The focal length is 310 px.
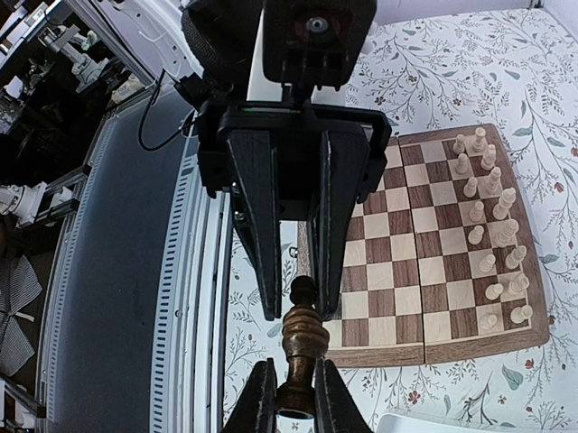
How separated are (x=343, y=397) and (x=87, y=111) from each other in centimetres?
383.8

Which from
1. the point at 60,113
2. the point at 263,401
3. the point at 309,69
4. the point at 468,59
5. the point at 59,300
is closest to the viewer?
the point at 263,401

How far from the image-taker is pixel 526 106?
359 mm

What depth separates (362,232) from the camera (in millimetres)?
357

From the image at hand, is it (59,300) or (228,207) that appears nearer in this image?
(228,207)

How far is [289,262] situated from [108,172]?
22.49 inches

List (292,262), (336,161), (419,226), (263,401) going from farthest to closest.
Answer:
(292,262)
(419,226)
(336,161)
(263,401)

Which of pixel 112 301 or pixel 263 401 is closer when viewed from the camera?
pixel 263 401

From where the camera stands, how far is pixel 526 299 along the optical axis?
25.1 cm

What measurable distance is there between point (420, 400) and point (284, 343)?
0.902ft

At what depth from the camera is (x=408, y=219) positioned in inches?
13.42

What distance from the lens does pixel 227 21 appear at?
0.524 ft

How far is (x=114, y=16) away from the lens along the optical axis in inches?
21.49

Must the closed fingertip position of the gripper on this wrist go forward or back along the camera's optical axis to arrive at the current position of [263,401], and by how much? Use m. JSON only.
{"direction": "back", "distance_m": 0.026}

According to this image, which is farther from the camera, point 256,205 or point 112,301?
point 112,301

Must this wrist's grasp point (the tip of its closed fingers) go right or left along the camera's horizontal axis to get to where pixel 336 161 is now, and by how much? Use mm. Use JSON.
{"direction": "right", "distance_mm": 18}

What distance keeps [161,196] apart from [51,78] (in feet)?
11.741

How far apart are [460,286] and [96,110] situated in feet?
11.803

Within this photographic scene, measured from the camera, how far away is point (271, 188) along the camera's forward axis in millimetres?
124

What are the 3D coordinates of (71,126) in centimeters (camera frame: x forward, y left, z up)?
(282.8, 251.8, 100.7)

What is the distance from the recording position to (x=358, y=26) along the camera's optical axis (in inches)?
3.49

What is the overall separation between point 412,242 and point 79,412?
667mm

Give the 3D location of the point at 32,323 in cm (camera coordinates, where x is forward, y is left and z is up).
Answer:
(64.9, 76.8, -32.4)

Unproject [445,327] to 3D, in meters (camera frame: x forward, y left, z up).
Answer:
(0.275, -0.160, -0.117)

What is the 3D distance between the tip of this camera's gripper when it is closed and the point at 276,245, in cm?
4.8

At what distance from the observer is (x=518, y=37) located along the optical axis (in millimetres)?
413

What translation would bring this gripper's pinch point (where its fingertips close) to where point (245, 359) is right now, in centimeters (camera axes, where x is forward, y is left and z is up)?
(27.3, 6.0, -13.6)
